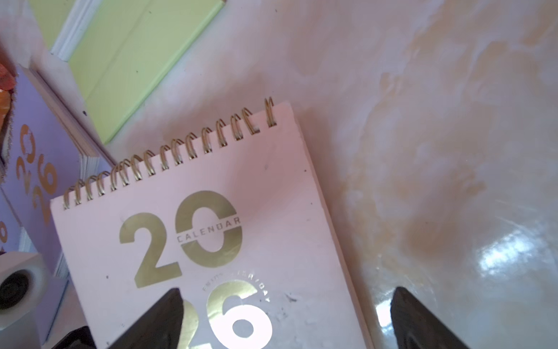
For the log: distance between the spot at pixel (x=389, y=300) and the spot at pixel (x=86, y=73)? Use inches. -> about 10.5 in
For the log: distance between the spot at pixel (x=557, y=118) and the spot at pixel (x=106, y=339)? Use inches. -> about 9.5 in
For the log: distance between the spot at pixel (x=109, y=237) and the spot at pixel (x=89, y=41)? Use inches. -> about 6.0 in
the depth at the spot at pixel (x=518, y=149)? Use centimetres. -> about 8.8 cm
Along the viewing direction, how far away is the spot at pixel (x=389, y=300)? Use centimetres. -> about 11.8 cm
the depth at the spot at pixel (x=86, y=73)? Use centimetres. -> about 20.2 cm
